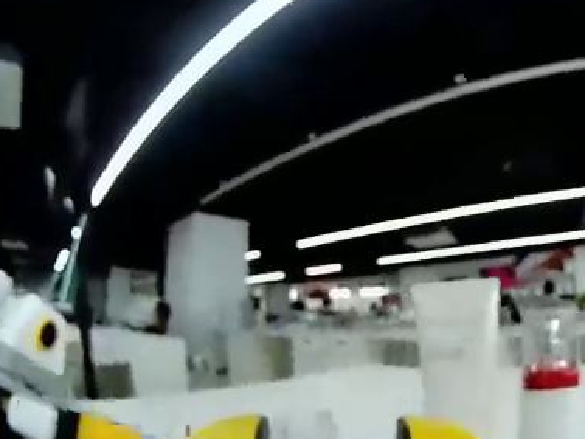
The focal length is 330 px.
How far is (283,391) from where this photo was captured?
682 mm

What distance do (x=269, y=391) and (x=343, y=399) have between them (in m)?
0.180

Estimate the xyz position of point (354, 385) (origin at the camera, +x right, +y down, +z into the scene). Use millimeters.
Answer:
(148, 410, 733)

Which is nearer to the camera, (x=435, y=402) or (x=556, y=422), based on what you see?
(x=556, y=422)

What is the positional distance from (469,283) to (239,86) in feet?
9.614

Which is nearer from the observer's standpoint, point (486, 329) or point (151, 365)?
point (486, 329)

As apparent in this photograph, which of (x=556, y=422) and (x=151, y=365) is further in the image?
(x=151, y=365)

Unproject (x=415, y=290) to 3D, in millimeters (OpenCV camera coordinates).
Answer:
(84, 48, 212)

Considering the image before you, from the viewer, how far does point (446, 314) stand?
0.623 ft

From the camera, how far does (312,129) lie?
328.1 cm

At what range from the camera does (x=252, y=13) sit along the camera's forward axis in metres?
1.670

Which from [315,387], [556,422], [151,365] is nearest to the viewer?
[556,422]

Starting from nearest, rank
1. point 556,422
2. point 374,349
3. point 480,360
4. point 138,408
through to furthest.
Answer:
point 556,422
point 480,360
point 138,408
point 374,349

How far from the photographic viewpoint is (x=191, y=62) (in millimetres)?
2050

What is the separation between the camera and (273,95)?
286.9cm

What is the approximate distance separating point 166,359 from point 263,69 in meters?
2.334

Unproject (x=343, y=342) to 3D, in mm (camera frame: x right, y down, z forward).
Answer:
(435, 1061, 2697)

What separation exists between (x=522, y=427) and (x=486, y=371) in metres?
0.044

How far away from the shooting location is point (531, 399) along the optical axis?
0.128 metres

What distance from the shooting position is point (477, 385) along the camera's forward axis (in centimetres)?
15.9

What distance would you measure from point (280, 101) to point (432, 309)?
299.4 centimetres

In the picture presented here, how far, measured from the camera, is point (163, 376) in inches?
74.26

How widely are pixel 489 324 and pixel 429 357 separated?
0.046 metres
